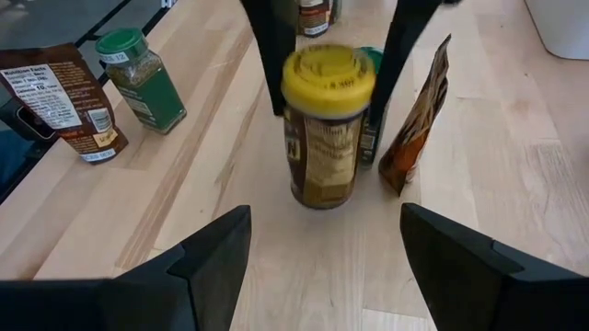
Query: Horizontally speaking, is the packet at (x=48, y=78) between the yellow-lidded jar at (x=329, y=76) and the right edge of the image?
(A) yes
(B) no
Result: B
Query: If someone pokes the right side of the packet at (x=48, y=78) from the camera's perspective, does it slide farther or closer with respect to the yellow-lidded jar at (x=329, y=76)?
(A) farther
(B) closer
Result: A
Query: If depth keying removed only the more distant of the packet at (x=48, y=78) and the yellow-lidded jar at (x=329, y=76), would the yellow-lidded jar at (x=329, y=76) stay in the picture?
(A) no
(B) yes
Result: B
Query: Would the green-lidded jar at (x=135, y=69) need a longer hook than the yellow-lidded jar at (x=329, y=76) to pull it in to the camera?
(A) yes
(B) no
Result: A
Query: When the green-lidded jar at (x=135, y=69) is dragged toward the photo's centre, which side of it trails, right or left?
(A) left
(B) right
Result: A
